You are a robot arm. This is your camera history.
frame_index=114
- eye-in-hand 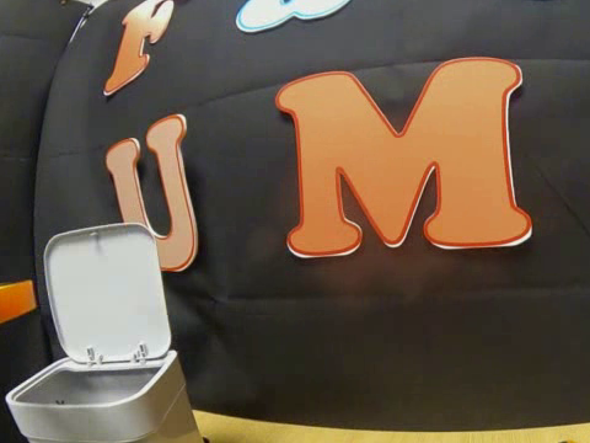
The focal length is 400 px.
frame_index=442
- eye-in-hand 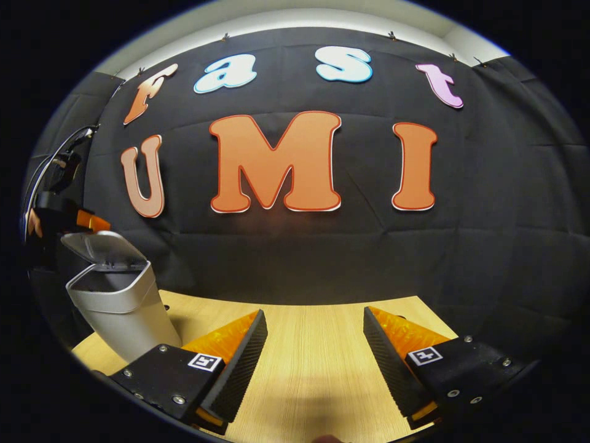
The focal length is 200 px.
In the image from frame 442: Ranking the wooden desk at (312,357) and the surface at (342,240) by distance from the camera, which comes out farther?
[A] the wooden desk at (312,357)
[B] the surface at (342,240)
B
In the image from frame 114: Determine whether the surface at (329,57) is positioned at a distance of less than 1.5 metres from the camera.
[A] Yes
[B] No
A
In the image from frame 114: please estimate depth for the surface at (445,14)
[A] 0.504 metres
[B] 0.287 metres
A
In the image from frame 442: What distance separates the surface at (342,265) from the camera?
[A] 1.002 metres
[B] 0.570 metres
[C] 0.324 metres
B
